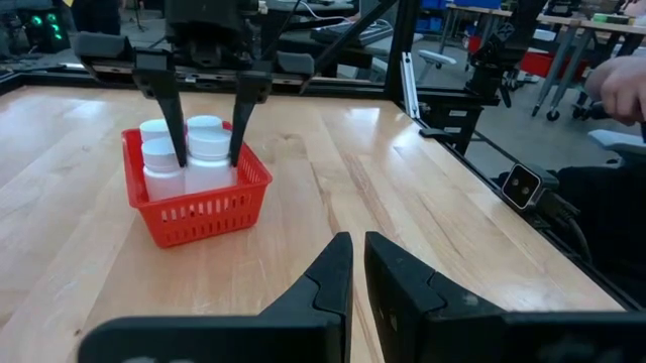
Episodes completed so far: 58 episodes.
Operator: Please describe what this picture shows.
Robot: The picture shows black robotic grippers at a pale wooden table, on which a red plastic basket holds several white bottles, with a workshop-like room in the background.
Operator: depth of the point at (328, 20)
Robot: About 42.1 inches from the camera.
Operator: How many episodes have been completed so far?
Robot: A total of 58 episodes have been completed so far.
Operator: Guess how far the point at (170, 194) is from the lens.
Robot: The point at (170, 194) sits about 11.3 inches away.
Operator: Estimate how far the point at (170, 194) lies from the basket seen at (200, 210) in the physical scene.
Robot: 1.5 inches or so.
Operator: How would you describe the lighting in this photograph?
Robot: Bright and clear.
